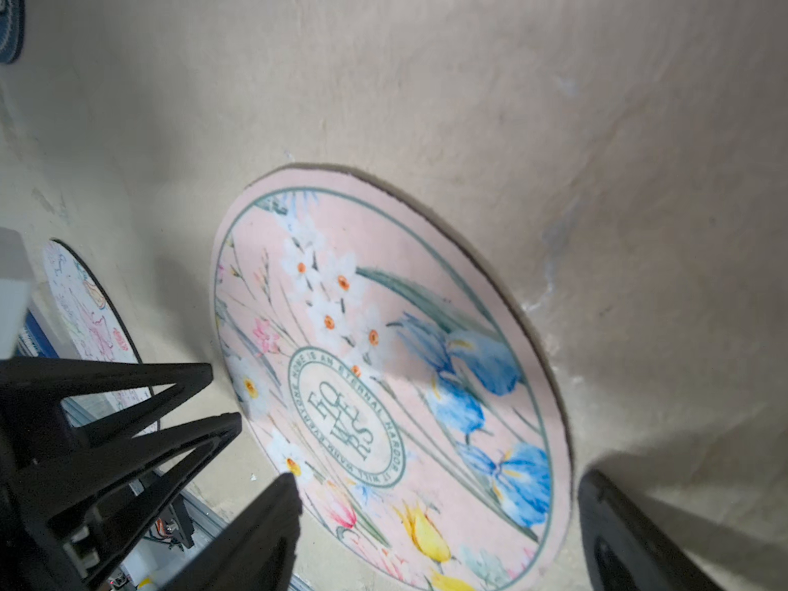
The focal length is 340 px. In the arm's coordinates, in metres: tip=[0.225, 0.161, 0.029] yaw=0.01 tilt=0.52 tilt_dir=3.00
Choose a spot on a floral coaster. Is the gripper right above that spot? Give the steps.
Floral coaster: at (393, 386)
Spot straight below the gripper: (475, 443)
Offset right in the picture ~ -0.033 m
Offset up in the picture ~ 0.009 m
Picture right, in the arm's axes = (cos(yaw), sin(yaw)) = (cos(0.01), sin(0.01)) = (1.000, 0.010)
Picture up, in the arm's axes = (-sin(yaw), cos(yaw)) = (-0.010, 1.000)
Move = offset right * picture right + offset up * picture up = -0.033 * (1.000, 0.010) + 0.009 * (-0.010, 1.000) = (-0.033, 0.009) m
New position = tip + move = (0.225, 0.161) + (-0.033, 0.009) = (0.192, 0.170) m
Distance to move = sqrt((-0.033)**2 + 0.009**2) = 0.034 m
Lined up (within 0.02 m)? 0.034 >= 0.02, so no
